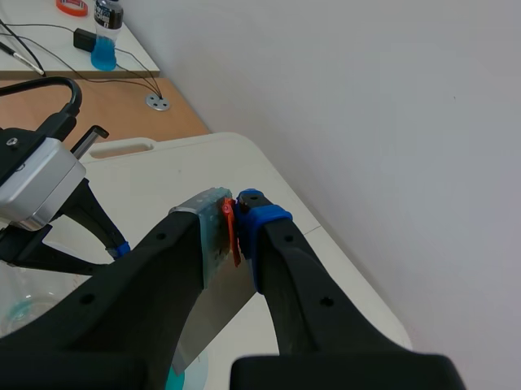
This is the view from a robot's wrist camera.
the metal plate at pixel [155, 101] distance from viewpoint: 94 cm
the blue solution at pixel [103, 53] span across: 6 cm
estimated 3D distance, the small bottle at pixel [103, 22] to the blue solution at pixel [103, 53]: 10 cm
